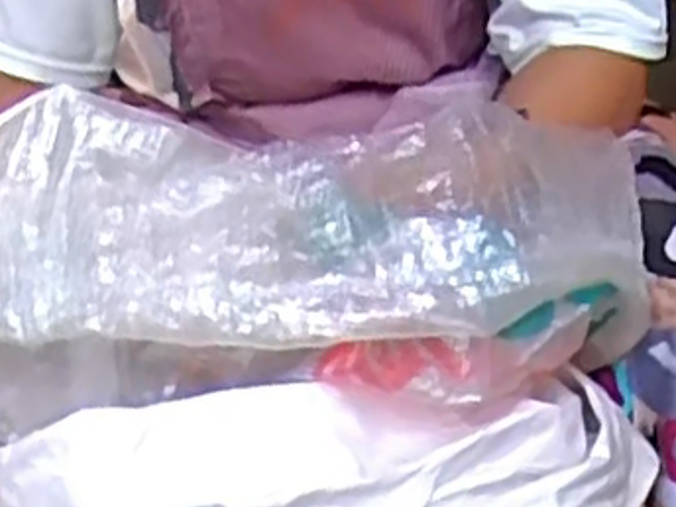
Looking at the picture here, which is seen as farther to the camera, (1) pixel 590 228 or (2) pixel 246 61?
(2) pixel 246 61

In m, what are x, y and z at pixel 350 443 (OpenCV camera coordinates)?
(0.006, 0.088, 0.556)

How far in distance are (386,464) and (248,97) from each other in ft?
1.262

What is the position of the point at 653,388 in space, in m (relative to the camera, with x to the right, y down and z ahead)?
(0.189, 0.081, 0.715)

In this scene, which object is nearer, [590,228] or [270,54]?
[590,228]

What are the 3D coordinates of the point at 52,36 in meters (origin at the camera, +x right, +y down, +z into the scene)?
(-0.180, -0.137, 0.773)

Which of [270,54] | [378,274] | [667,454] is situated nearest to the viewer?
[378,274]

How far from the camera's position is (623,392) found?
72.7 cm

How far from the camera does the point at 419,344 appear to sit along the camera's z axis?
1.735 feet

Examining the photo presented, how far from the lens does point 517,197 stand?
530 mm

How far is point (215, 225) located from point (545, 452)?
0.193 meters

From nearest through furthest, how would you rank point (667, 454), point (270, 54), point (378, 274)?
1. point (378, 274)
2. point (667, 454)
3. point (270, 54)

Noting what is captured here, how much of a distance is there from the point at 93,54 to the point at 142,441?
0.328m

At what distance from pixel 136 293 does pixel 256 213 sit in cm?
6.2

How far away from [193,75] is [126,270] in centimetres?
35.3

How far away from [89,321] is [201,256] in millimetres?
56

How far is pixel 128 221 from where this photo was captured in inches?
20.97

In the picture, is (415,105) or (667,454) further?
(415,105)

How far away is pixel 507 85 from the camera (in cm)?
83.6

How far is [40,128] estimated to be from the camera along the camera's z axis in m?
0.561

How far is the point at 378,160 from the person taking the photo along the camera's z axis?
536mm

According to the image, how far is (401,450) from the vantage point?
560mm

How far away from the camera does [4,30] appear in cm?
77.3
